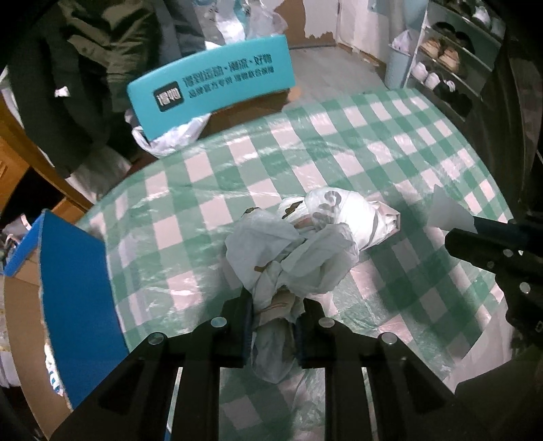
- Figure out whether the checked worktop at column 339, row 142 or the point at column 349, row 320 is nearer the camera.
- The point at column 349, row 320
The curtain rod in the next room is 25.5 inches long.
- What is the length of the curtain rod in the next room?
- 25.5 inches
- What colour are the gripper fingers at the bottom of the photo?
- The gripper fingers are black.
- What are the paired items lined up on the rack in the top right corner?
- They are shoes.
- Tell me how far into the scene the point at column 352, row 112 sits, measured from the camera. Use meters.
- ~0.265 m
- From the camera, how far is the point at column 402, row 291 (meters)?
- ~0.184 m
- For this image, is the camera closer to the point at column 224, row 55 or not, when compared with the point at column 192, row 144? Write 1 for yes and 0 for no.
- 0
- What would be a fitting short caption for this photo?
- Gripper holding crumpled plastic
